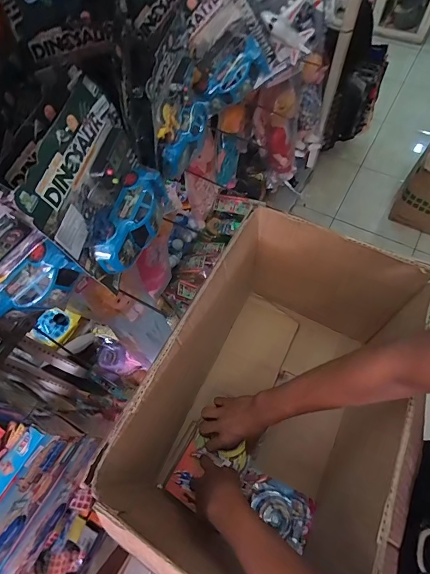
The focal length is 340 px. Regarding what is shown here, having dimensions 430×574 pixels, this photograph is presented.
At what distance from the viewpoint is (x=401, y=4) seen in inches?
76.03

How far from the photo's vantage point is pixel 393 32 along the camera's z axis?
2128 mm

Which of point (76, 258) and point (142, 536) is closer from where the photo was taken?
point (142, 536)

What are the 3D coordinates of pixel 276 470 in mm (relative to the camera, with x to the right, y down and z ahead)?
(112, 334, 620)

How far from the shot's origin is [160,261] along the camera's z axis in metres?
1.032

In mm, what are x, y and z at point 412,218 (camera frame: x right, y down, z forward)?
(897, -309, 1548)

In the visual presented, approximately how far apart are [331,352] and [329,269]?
0.238 metres

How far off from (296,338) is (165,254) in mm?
475

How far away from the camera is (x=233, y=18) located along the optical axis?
58.1cm

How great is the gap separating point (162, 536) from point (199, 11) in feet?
2.468

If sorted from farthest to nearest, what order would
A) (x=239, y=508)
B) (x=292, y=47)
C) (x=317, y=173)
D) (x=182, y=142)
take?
(x=317, y=173) → (x=292, y=47) → (x=182, y=142) → (x=239, y=508)

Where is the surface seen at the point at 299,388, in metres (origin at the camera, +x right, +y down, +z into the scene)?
(0.120, 0.144, 0.483)

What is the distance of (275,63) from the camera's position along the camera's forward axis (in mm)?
765

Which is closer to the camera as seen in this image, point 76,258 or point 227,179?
point 76,258

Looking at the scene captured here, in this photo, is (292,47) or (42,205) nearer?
(42,205)

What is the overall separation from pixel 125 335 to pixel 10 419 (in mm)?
430

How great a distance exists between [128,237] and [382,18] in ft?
8.040

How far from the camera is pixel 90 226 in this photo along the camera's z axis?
423 millimetres

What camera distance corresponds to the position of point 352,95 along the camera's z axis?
1432 mm

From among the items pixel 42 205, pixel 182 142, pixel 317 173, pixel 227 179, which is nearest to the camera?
pixel 42 205

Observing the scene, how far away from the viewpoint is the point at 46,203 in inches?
14.35

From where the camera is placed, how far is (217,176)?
45.05 inches

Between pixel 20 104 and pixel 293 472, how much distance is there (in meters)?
0.704
